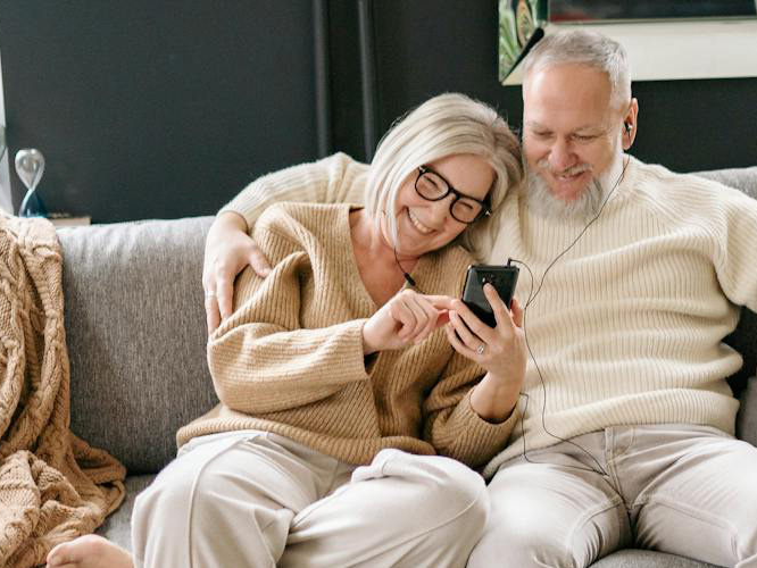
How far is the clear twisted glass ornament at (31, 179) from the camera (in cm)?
269.5
